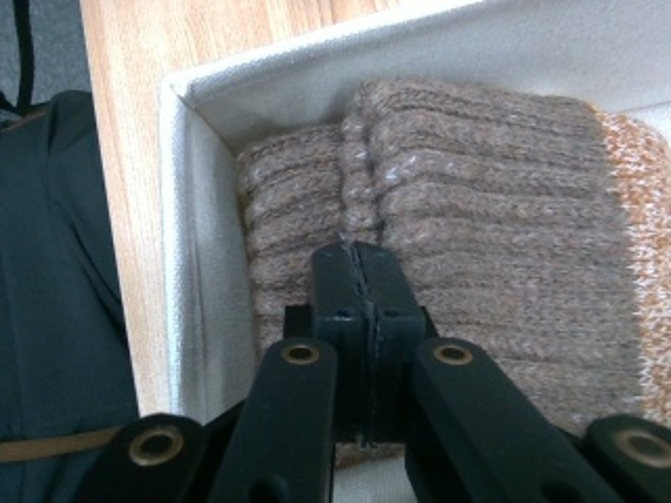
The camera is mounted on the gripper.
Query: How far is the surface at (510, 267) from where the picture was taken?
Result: 11.3 centimetres.
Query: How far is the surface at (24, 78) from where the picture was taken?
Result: 39.3 centimetres.
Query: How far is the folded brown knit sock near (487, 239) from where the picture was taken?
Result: 11.3 centimetres.
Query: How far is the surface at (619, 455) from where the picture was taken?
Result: 5.5 centimetres.
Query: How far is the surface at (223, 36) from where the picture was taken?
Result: 20.6 centimetres.
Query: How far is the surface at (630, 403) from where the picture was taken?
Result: 11.2 centimetres.
